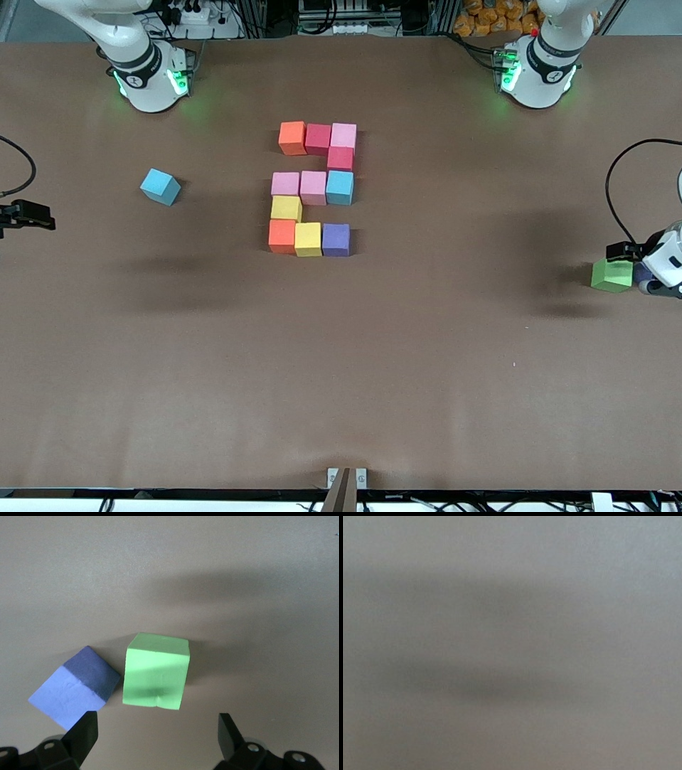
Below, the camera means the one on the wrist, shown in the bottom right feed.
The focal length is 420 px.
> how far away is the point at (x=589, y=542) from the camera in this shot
Roughly 17.2 inches.
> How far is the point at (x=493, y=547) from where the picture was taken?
Roughly 17.8 inches.
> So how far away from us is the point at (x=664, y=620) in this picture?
Roughly 17.3 inches.
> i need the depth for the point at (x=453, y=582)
Roughly 18.3 inches.
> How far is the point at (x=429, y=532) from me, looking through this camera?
Roughly 18.0 inches.
